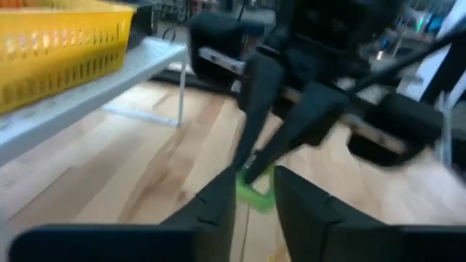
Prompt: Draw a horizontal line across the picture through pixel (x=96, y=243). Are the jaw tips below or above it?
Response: Above.

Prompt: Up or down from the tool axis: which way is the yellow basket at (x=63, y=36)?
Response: Up.

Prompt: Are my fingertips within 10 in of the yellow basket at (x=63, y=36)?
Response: Yes.

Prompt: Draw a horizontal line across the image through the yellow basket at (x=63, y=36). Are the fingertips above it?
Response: No.

